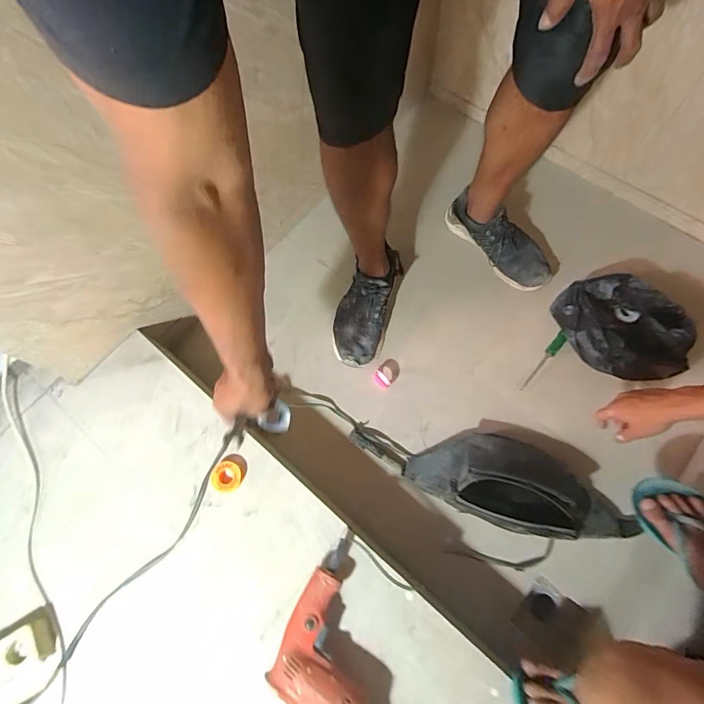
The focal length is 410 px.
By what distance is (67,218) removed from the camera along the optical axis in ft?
1.934

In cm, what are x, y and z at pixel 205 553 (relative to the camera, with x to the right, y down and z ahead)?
(-24.6, 33.9, 68.5)

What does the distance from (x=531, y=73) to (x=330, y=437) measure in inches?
28.16

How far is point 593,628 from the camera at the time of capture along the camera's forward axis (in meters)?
0.707

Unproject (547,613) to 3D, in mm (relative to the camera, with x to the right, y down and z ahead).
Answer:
(363, 488, 758)

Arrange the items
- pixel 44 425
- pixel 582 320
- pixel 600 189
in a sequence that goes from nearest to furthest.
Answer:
1. pixel 44 425
2. pixel 582 320
3. pixel 600 189

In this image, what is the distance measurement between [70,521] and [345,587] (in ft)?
1.600

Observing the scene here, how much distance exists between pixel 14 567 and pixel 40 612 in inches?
3.43

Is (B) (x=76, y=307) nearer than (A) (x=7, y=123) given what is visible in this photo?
No

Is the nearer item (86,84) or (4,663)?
(86,84)

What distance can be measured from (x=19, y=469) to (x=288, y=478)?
49.2 centimetres

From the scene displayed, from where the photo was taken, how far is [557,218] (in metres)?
1.025

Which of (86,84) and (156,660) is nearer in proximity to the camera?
(86,84)

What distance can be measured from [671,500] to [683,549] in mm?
72

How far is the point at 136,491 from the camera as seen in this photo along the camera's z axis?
716 mm

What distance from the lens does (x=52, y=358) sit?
715 mm

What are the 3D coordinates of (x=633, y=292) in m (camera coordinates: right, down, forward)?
(0.612, -0.129, 0.886)

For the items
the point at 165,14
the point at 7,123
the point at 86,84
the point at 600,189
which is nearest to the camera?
the point at 165,14

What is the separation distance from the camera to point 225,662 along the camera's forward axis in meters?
0.649

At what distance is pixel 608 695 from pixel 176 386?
74.2cm

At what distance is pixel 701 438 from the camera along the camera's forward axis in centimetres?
77.8

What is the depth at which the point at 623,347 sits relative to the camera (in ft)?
2.734

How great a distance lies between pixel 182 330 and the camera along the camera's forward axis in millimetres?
960
